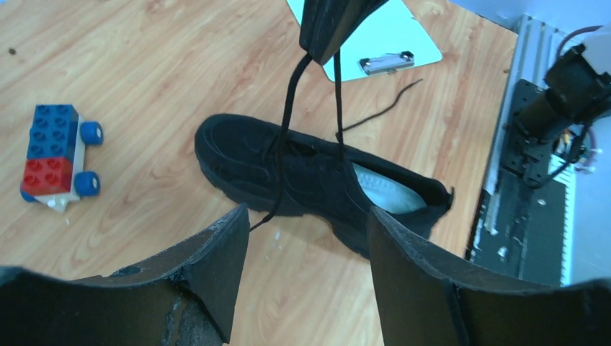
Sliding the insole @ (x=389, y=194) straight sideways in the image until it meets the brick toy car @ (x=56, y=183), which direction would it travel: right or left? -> Left.
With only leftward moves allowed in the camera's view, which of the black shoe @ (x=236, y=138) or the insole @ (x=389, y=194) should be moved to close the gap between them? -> The insole.
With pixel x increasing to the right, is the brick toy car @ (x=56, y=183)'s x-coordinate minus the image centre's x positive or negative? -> Negative.
